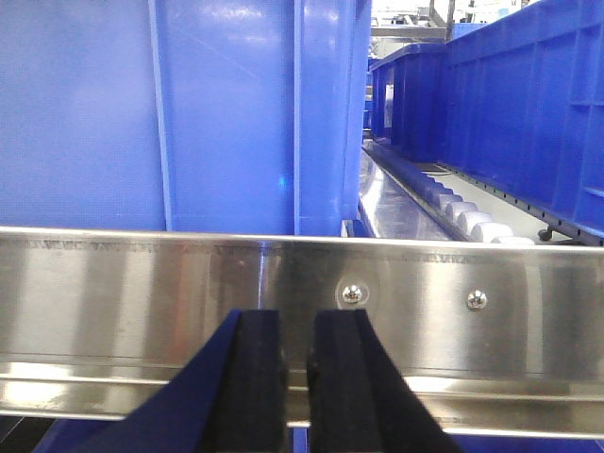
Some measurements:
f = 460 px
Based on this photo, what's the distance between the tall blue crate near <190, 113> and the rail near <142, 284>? 86 millimeters
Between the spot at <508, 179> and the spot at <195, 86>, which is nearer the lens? the spot at <195, 86>
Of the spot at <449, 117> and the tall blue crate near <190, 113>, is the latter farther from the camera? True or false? false
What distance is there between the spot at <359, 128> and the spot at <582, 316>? 137 millimeters
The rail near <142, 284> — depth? 223 millimeters
